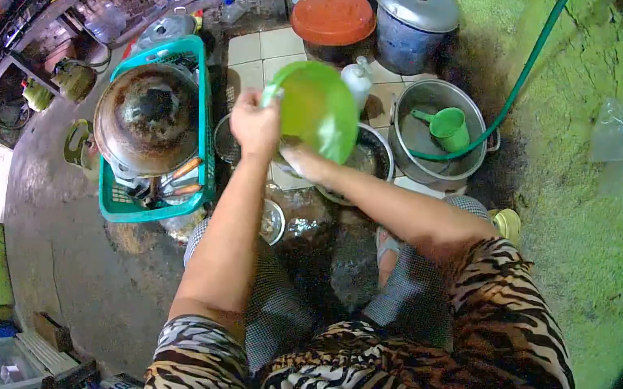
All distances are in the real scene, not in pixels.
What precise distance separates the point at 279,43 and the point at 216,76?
33.0 centimetres

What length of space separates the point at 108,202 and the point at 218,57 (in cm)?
79.6

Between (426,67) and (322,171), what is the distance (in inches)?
29.74

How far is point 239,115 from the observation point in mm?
364

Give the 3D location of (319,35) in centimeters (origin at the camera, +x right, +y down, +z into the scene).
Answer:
(3.9, -58.7, 79.0)

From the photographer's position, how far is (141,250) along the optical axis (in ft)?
2.71

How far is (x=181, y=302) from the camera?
28.2cm

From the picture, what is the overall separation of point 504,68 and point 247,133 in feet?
2.66

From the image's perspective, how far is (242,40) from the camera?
981 millimetres

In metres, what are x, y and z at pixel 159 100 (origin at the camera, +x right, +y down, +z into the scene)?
(-0.423, -0.258, 0.565)

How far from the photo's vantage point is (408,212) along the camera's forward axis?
1.149 ft

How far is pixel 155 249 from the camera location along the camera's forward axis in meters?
0.84

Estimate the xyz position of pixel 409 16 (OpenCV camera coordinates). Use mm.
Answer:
(343, -577, 625)

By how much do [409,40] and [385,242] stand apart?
704mm

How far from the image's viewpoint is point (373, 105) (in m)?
0.93

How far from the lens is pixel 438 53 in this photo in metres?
0.73

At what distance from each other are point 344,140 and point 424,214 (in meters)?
0.26

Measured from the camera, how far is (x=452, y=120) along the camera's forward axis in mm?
736
